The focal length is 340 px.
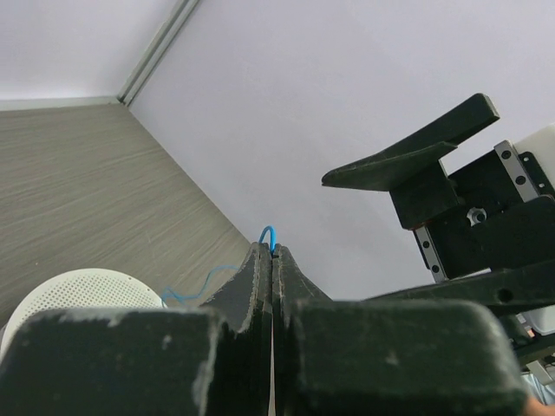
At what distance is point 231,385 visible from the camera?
0.048 meters

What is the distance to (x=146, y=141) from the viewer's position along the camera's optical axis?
0.804m

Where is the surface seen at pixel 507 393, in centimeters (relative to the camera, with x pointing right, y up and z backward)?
(2.0, -1.6, -3.0)

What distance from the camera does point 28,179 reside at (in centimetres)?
52.5

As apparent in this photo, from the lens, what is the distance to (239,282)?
0.099 meters

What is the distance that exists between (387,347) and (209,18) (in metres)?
0.860

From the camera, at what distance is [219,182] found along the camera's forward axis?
2.871 ft

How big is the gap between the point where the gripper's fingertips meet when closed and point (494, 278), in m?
0.135

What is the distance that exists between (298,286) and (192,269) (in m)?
0.593

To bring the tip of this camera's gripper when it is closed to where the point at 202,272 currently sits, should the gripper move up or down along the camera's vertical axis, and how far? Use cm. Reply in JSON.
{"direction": "down", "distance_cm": 10.5}

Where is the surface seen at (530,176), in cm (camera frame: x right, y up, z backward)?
(16.3, 2.2, -21.8)

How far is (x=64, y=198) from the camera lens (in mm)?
550

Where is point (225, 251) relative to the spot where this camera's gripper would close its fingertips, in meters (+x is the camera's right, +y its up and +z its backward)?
(-0.113, -0.075, -0.610)

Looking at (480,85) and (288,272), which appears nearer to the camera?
(288,272)

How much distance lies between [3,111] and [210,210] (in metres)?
0.425

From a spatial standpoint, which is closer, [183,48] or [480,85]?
[480,85]

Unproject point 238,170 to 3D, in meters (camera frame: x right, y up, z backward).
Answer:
(-0.098, 0.098, -0.849)

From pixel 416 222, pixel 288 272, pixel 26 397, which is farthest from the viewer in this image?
pixel 416 222

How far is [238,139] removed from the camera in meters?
0.825

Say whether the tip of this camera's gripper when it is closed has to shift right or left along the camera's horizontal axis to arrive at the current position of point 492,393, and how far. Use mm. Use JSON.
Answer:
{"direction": "right", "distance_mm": 22}

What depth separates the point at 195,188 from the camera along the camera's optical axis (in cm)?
82.7

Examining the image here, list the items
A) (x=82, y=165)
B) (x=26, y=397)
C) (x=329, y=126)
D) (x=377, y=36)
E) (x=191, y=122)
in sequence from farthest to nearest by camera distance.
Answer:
(x=191, y=122)
(x=329, y=126)
(x=377, y=36)
(x=82, y=165)
(x=26, y=397)

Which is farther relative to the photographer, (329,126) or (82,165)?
(329,126)

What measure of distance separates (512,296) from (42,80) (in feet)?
2.584

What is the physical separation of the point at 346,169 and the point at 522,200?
11.8 centimetres

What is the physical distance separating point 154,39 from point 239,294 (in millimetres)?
853

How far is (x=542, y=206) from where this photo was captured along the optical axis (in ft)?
0.664
